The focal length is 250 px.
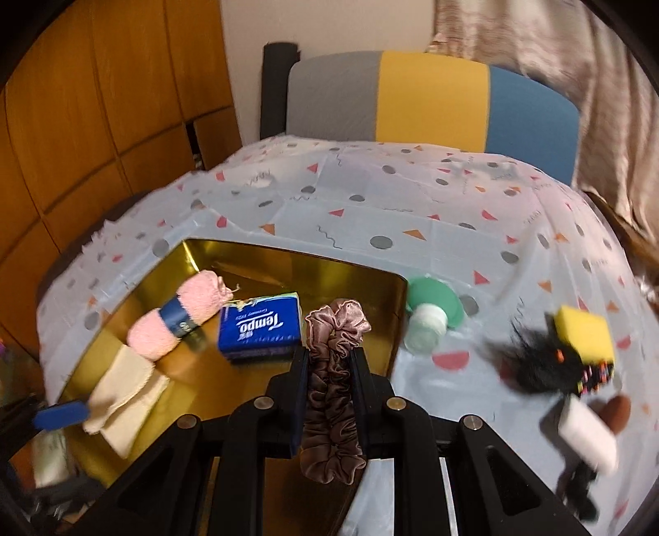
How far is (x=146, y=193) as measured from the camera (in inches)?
25.75

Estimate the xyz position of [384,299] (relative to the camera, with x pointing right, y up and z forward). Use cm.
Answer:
(5.4, -1.1, 23.5)

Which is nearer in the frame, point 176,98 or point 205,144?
point 176,98

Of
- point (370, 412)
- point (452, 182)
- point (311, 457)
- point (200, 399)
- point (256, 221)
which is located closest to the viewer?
point (370, 412)

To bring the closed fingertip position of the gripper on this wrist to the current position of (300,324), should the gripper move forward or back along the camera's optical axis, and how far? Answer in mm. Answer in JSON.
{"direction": "forward", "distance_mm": 81}

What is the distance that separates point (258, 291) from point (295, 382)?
0.666 feet

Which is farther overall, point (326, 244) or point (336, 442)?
point (326, 244)

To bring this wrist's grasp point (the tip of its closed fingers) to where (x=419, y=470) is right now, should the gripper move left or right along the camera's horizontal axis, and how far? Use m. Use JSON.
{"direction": "right", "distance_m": 0.023}

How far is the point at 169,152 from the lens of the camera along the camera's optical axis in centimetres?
86.7

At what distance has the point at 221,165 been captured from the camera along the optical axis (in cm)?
70.2

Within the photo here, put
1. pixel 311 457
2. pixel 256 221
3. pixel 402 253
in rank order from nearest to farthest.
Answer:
1. pixel 311 457
2. pixel 402 253
3. pixel 256 221

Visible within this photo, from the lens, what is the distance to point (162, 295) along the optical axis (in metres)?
0.271

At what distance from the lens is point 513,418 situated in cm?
16.2

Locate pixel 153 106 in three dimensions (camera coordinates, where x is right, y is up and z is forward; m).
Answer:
(-0.743, 0.776, 0.673)

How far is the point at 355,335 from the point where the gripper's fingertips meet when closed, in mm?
18

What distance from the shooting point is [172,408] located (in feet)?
0.609

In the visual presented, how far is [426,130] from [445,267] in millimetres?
652

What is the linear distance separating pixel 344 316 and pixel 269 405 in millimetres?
69

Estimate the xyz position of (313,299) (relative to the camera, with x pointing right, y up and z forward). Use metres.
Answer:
(-0.014, -0.012, 0.267)

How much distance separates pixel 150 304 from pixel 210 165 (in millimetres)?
1159

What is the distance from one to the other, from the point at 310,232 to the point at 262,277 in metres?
0.110

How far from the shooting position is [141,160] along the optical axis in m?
0.746

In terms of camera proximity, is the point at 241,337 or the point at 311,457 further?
the point at 241,337

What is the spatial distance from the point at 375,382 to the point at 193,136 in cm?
134.4

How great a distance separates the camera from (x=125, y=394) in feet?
0.513

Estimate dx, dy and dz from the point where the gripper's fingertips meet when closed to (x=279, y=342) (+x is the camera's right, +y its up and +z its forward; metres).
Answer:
(-0.039, -0.007, 0.071)

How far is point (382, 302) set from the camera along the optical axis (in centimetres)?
23.8
